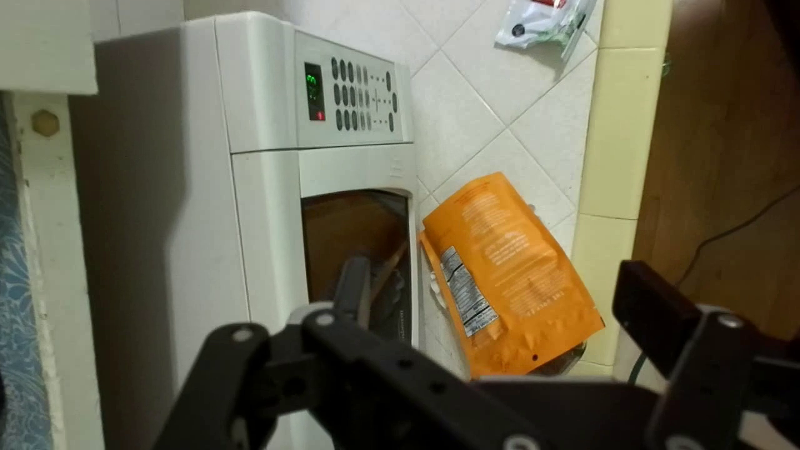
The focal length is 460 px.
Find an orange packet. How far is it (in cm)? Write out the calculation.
Location: (520, 305)
Edges: (452, 195), (545, 362)
Apparent span = √((545 − 452)² + (362 − 195)²) = 191 px
True span ≈ 17.8 cm
Distance = focal length × true span ÷ apparent span = 460 × 17.8 ÷ 191 = 42.9 cm
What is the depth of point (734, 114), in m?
1.111
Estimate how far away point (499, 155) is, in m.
0.476
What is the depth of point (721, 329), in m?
0.112
